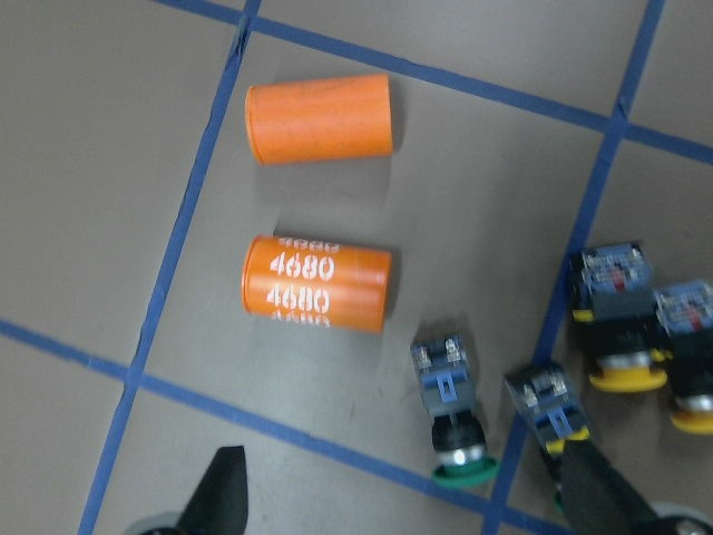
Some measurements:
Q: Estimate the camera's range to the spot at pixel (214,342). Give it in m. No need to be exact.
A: ~0.33 m
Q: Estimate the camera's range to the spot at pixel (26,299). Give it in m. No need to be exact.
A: ~0.34 m
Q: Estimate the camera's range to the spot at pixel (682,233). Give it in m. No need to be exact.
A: ~0.31 m
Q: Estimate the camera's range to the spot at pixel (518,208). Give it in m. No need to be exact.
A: ~0.32 m
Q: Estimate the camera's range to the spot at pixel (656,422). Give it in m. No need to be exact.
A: ~0.31 m
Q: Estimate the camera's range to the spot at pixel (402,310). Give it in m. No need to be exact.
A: ~0.32 m
